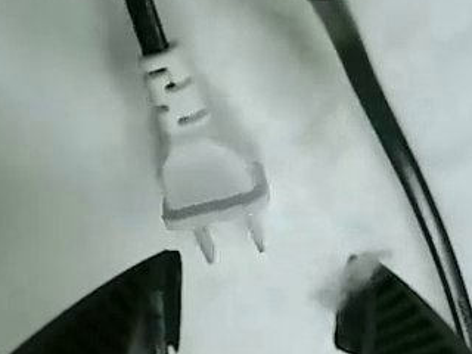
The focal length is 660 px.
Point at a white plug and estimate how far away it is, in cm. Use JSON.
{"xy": [213, 183], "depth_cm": 15.1}
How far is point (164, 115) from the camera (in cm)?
14.3
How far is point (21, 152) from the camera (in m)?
0.149
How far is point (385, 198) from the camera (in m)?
0.152
